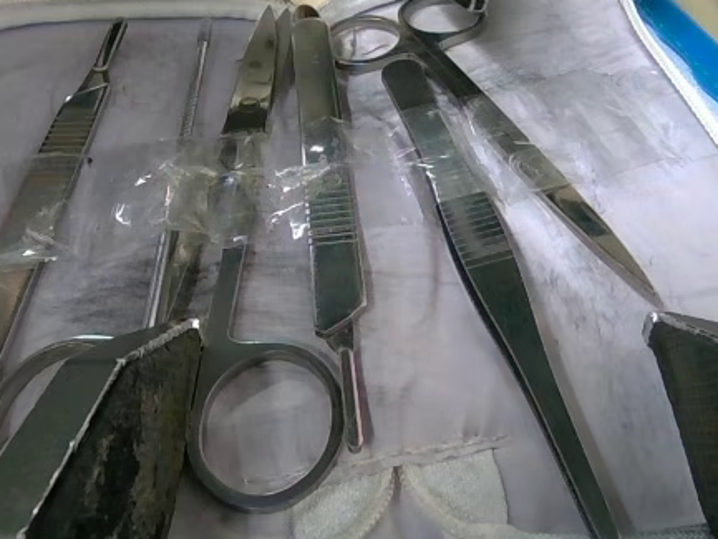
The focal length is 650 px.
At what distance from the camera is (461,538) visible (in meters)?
0.083

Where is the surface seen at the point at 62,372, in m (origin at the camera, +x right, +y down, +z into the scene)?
(-0.034, 0.012, 0.074)

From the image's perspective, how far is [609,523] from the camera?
0.084 meters

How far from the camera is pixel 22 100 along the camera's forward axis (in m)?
0.153

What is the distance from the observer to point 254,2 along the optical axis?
7.15 inches

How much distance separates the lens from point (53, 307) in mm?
111

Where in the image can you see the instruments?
(312, 219)

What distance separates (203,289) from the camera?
112 mm

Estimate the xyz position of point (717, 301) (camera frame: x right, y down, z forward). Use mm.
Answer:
(58, 5, 105)

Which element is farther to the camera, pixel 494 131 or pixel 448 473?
pixel 494 131

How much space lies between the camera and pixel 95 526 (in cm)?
6.4

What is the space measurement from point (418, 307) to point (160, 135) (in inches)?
2.82

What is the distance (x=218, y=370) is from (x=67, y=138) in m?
0.073

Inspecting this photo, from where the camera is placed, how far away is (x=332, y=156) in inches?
5.17

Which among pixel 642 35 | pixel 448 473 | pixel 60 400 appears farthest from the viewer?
pixel 642 35

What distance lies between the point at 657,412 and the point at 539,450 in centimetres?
1.8

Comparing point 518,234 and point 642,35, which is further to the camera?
point 642,35

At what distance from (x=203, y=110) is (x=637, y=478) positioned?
115 mm
